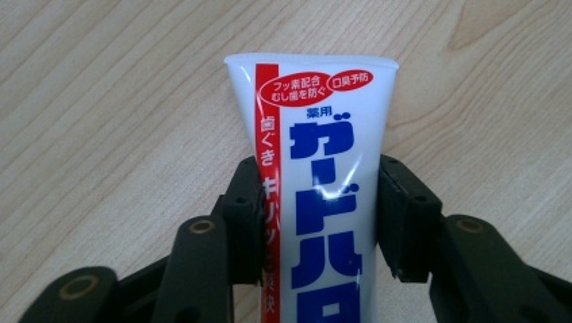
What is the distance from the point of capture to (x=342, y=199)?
8.0 centimetres

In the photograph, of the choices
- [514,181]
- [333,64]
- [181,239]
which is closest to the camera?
[181,239]

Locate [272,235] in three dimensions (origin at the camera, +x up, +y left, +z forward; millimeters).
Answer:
(-20, 4, 79)

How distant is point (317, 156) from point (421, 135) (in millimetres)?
57

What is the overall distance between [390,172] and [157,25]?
0.352 ft

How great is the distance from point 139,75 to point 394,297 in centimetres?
13.3

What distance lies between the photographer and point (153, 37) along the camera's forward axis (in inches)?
4.68

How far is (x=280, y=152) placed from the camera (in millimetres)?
81

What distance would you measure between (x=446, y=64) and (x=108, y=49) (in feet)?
0.449

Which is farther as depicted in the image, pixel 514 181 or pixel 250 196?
pixel 514 181

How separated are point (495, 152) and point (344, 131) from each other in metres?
0.074

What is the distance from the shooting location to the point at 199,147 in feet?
0.381

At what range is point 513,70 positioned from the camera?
116 mm

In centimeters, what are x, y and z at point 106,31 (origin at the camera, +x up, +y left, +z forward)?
(5.3, 7.4, 11.9)

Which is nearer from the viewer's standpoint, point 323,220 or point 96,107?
point 323,220

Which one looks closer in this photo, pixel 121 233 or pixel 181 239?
pixel 181 239

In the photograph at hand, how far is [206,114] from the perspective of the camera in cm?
11.7

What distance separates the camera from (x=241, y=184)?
79 mm

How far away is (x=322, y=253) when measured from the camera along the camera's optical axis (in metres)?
0.078

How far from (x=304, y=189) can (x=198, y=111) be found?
61 mm

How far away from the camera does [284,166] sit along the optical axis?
8.1 centimetres

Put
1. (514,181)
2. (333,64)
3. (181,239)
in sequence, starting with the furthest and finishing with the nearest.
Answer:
1. (514,181)
2. (333,64)
3. (181,239)

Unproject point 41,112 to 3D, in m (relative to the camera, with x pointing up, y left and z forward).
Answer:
(0.020, 0.099, 0.118)
